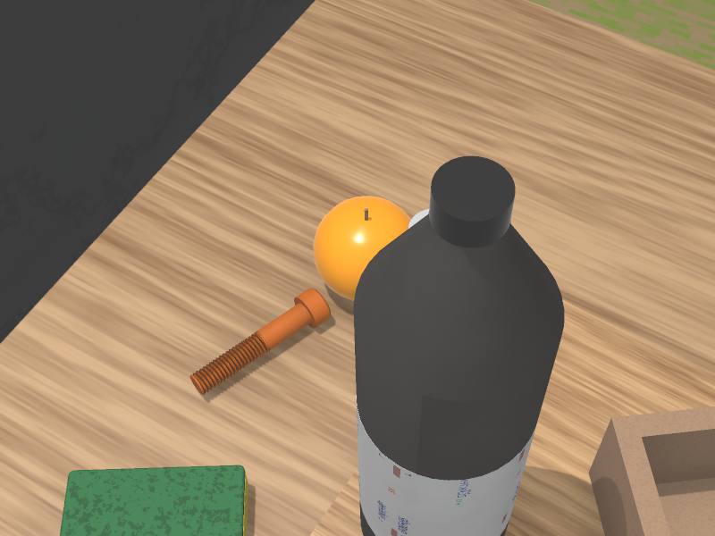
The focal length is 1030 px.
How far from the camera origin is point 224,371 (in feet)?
2.179

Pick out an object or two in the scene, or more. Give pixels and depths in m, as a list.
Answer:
- bottle (452, 361): 0.398 m

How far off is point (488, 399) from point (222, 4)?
1.745 feet

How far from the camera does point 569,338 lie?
2.269ft

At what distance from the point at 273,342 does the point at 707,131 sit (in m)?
0.380

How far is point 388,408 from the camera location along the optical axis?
436 millimetres

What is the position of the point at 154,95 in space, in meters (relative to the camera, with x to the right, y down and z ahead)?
(-0.159, -0.135, 0.807)

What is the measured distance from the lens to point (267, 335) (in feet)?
2.216

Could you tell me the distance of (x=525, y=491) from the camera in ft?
2.067

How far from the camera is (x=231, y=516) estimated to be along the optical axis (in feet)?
1.961

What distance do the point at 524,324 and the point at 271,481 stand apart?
0.944 ft

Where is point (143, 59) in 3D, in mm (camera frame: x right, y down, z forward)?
(-160, -156, 773)

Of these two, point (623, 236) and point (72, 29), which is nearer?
point (72, 29)

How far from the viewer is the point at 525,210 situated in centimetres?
75.7

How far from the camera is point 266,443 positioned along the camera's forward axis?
2.142ft

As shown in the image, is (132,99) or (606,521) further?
(132,99)

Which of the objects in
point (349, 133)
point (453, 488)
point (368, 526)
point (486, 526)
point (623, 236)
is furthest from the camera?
point (349, 133)

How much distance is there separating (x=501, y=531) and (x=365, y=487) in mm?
87
